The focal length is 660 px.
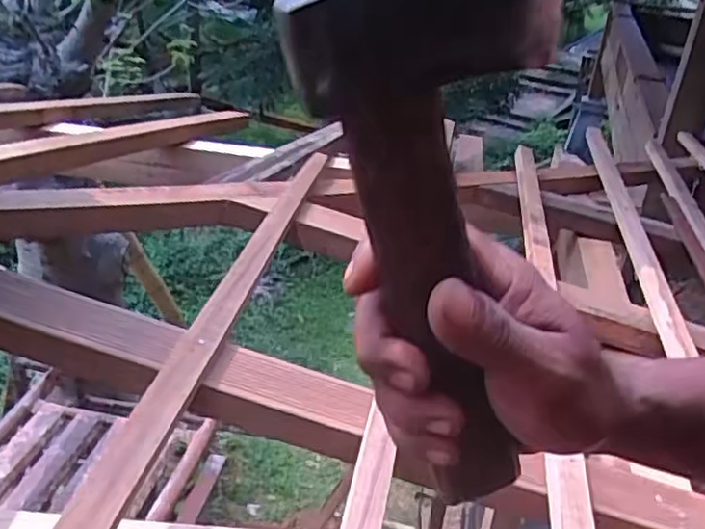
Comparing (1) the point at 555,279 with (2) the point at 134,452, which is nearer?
(2) the point at 134,452

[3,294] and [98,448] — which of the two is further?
[98,448]

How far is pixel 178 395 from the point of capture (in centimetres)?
61.4

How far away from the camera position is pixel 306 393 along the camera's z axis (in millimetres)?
688

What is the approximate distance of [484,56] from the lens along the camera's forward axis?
8.56 inches

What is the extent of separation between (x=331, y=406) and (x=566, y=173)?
1045 millimetres

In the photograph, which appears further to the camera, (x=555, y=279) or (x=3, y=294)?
(x=555, y=279)

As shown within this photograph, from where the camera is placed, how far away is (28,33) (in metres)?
2.557

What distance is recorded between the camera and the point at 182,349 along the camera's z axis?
0.670 metres

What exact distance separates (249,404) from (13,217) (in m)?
0.408

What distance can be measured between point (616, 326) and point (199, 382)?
25.08 inches

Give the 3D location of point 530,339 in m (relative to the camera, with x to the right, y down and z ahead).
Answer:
(0.068, 0.028, 0.252)

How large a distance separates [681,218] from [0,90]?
6.310 feet

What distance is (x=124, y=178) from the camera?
1.602 m

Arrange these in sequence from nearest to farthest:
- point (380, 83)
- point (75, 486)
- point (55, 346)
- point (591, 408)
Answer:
point (380, 83), point (591, 408), point (55, 346), point (75, 486)

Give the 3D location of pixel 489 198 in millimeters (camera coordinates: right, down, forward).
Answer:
(270, -132, 1293)

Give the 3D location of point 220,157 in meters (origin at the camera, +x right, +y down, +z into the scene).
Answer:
(-0.324, -0.264, 1.635)

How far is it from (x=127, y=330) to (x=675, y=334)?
749mm

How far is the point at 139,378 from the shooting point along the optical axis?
2.224 feet

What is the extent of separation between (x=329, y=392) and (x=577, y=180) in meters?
1.017

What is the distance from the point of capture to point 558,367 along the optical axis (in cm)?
25.0

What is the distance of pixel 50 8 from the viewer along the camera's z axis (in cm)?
256.5

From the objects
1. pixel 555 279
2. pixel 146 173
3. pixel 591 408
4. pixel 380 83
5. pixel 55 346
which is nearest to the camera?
pixel 380 83
